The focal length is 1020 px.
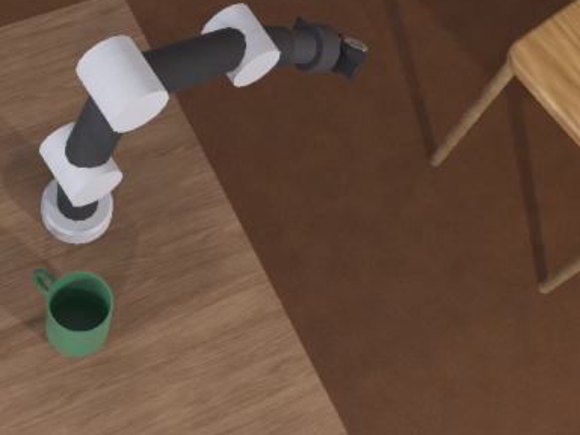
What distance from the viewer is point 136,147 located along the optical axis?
139.8cm

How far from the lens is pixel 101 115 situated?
1.095 meters

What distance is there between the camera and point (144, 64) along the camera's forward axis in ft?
3.530

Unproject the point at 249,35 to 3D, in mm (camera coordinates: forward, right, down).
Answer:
(1257, -49, -221)

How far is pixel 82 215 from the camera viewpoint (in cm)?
128.6

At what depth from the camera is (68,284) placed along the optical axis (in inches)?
48.61

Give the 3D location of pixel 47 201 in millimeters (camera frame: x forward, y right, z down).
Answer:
(1301, -311, -21)

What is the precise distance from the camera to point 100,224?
1306 millimetres

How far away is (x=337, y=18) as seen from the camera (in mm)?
2488

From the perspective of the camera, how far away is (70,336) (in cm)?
118.7

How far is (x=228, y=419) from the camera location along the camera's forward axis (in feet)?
4.205

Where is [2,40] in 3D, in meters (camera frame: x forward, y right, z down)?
(1.414, -0.399, -0.246)
